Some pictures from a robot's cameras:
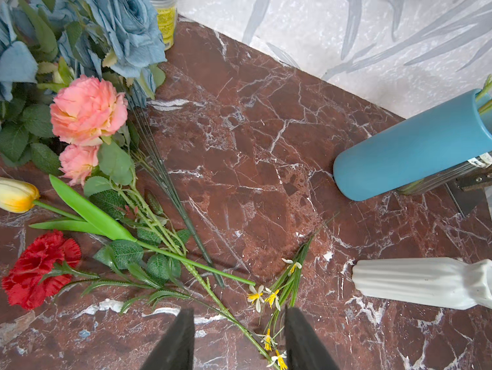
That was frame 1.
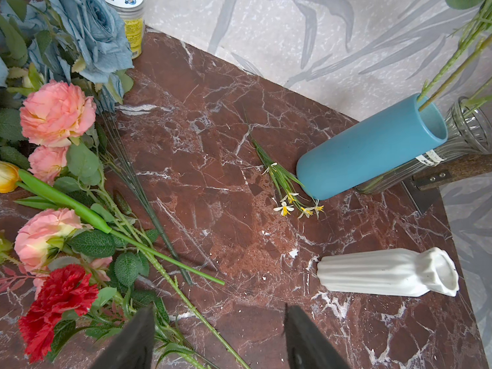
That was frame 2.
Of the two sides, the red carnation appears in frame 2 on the left.
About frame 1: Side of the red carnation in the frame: left.
